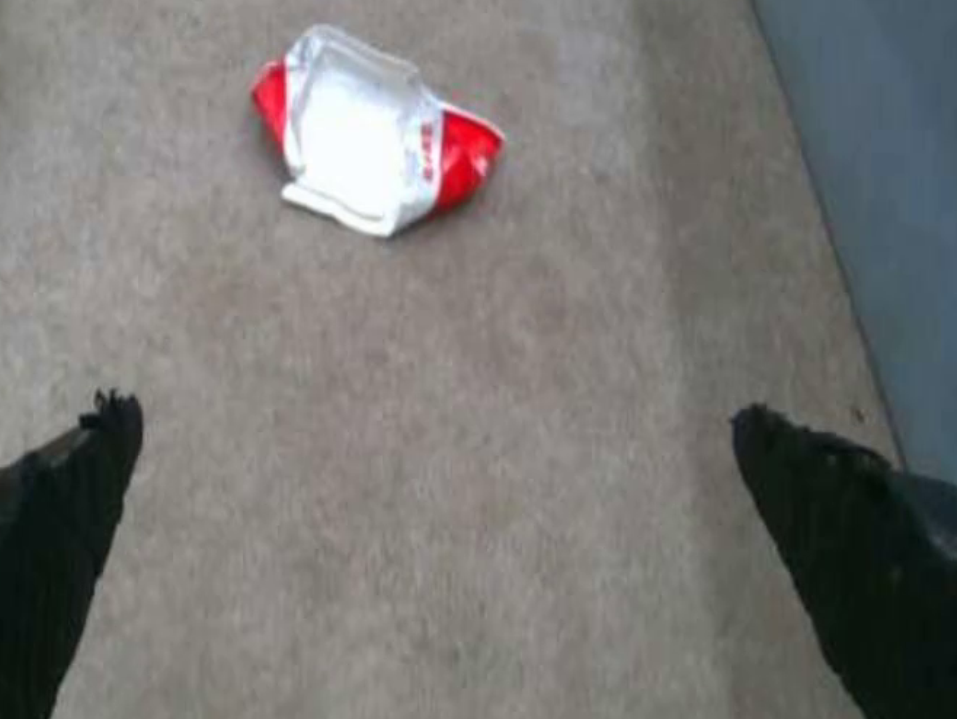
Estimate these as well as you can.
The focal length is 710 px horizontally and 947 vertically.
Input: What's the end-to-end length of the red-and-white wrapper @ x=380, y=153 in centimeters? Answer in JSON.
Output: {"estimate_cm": 14}
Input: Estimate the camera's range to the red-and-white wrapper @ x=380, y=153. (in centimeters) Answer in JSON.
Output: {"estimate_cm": 42}
